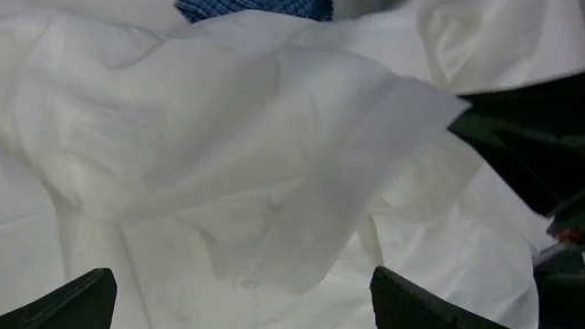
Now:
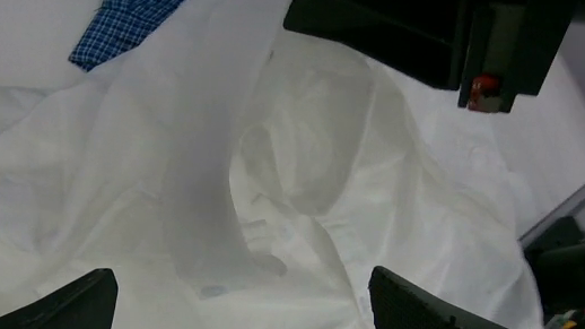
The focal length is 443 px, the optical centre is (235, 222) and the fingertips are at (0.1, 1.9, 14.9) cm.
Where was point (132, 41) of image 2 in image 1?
[237, 1]
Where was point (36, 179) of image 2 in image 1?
[150, 122]
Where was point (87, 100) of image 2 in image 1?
[204, 55]
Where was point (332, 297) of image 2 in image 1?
[365, 275]
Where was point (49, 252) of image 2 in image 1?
[152, 198]
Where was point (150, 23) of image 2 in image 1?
out of view
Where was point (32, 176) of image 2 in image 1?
[147, 118]
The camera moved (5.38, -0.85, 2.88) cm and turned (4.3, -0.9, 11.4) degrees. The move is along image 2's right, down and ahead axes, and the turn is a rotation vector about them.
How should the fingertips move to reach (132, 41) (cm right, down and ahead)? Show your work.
In image 1: (237, 1)
Lens distortion: small
Without the rotation = (237, 1) rotated by (-4.3, 0.9, -11.4) degrees = (205, 44)
Parallax in x = 205 − 132 = 73 px
Pixels from centre = 205 − 235 = -30 px
Depth = (focal length × move right − pixels from centre × move ahead) ÷ parallax = (443 × 5.38 − (-30) × 2.88) ÷ 73 = (2383.34 − (-86.4)) ÷ 73 = 2469.74 ÷ 73 = 33.8 cm
Right of the camera = (x − centre x) × depth ÷ focal length = (132 − 235) × 33.8 ÷ 443 = -7.9 cm
Down from the camera = (y − centre y) × depth ÷ focal length = (41 − 222) × 33.8 ÷ 443 = -13.8 cm
Offset = (right, down, depth) − fingertips = (-7.9, -13.8, 33.8) − (0.1, 1.9, 14.9) = (-8.0, -15.7, 18.9) cm
Between the fingers? no
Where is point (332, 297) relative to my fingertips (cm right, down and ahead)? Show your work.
In image 1: (365, 275)
Lens distortion: small
Without the rotation = (365, 275) rotated by (-4.3, 0.9, -11.4) degrees = (385, 281)
Parallax in x = 385 − 332 = 53 px
Pixels from centre = 385 − 235 = 150 px
Depth = (focal length × move right − pixels from centre × move ahead) ÷ parallax = (443 × 5.38 − 150 × 2.88) ÷ 53 = (2383.34 − 432) ÷ 53 = 1951.34 ÷ 53 = 36.8 cm
Right of the camera = (x − centre x) × depth ÷ focal length = (332 − 235) × 36.8 ÷ 443 = 8.1 cm
Down from the camera = (y − centre y) × depth ÷ focal length = (297 − 222) × 36.8 ÷ 443 = 6.2 cm
Offset = (right, down, depth) − fingertips = (8.1, 6.2, 36.8) − (0.1, 1.9, 14.9) = (8.0, 4.3, 21.9) cm
Between the fingers? no
